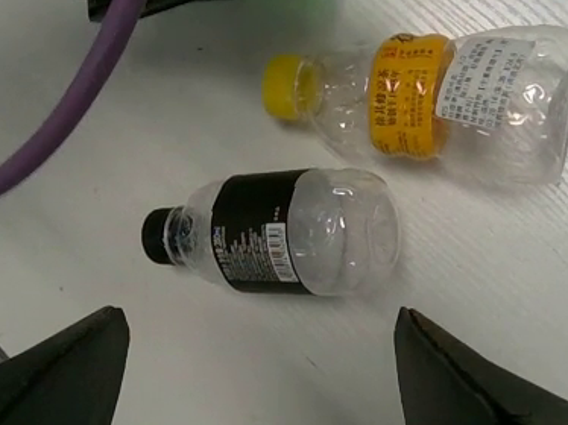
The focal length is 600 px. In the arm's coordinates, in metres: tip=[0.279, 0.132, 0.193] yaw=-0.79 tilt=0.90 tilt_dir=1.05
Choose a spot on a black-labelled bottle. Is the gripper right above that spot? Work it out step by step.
Black-labelled bottle: pixel (271, 234)
Spot straight below the gripper: (363, 282)
Offset right in the image ≈ -0.039 m
Offset up in the image ≈ 0.022 m
Image right, in the arm's axes = (cos(yaw), sin(yaw)) = (cos(-0.79), sin(-0.79)) = (0.704, -0.710)
Image up, in the arm's axes = (-sin(yaw), cos(yaw)) = (0.710, 0.704)
Move = offset right · image right + offset up · image up = -0.039 · (0.704, -0.710) + 0.022 · (0.710, 0.704) = (-0.012, 0.043) m
New position = tip + move = (0.279, 0.132) + (-0.012, 0.043) = (0.267, 0.175) m
Distance to move = √((-0.012)² + 0.043²) = 0.045 m
Lined up (within 0.02 m)? 0.045 ≥ 0.02, so no
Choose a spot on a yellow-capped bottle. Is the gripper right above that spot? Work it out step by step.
Yellow-capped bottle: pixel (438, 96)
Spot straight below the gripper: (363, 282)
Offset right in the image ≈ 0.034 m
Offset up in the image ≈ 0.081 m
Image right, in the arm's axes = (cos(yaw), sin(yaw)) = (cos(-0.79), sin(-0.79)) = (0.704, -0.710)
Image up, in the arm's axes = (-sin(yaw), cos(yaw)) = (0.710, 0.704)
Move = offset right · image right + offset up · image up = 0.034 · (0.704, -0.710) + 0.081 · (0.710, 0.704) = (0.081, 0.033) m
New position = tip + move = (0.279, 0.132) + (0.081, 0.033) = (0.360, 0.165) m
Distance to move = √(0.081² + 0.033²) = 0.087 m
Lined up (within 0.02 m)? 0.087 ≥ 0.02, so no
